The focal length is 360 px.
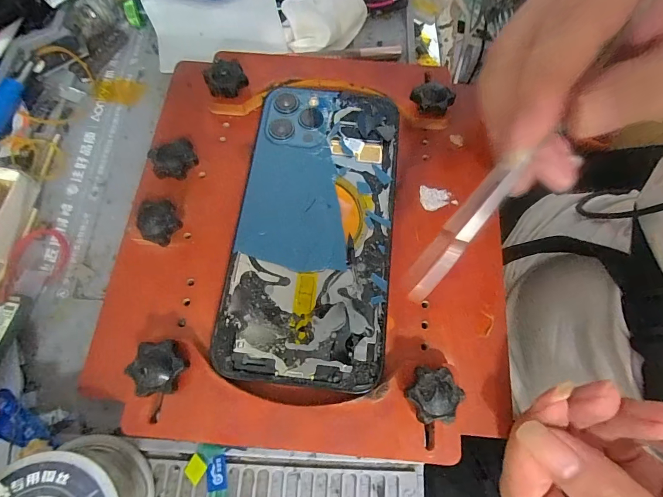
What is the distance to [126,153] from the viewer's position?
0.21 m

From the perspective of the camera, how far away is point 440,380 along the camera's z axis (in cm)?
14.7

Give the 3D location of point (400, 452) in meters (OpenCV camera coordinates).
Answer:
(0.029, 0.084, 0.147)

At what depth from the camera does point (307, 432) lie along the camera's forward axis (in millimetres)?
148

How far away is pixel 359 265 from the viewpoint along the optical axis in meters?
0.17

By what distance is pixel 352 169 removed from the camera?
0.629 feet

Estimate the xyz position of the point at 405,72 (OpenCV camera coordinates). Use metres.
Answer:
(0.044, -0.105, 0.212)

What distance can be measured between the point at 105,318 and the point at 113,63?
168 millimetres

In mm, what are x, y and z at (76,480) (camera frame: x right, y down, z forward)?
(-92, 84, 129)

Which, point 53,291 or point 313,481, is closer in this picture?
point 313,481

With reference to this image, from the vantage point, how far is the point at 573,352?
0.893 ft

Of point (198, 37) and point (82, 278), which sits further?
point (198, 37)

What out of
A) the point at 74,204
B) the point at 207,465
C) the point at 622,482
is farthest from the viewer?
the point at 74,204

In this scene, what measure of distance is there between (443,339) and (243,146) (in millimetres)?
150

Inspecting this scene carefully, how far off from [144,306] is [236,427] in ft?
0.24

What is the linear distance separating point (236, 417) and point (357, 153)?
0.14 metres

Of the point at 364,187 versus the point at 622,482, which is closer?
the point at 622,482

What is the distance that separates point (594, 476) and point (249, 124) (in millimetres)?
225

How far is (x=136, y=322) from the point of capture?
171 millimetres

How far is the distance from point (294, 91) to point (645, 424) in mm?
225

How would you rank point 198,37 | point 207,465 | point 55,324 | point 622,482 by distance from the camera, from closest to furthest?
point 622,482
point 207,465
point 55,324
point 198,37

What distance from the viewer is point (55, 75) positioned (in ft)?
0.74

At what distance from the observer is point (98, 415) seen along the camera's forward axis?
0.17 m
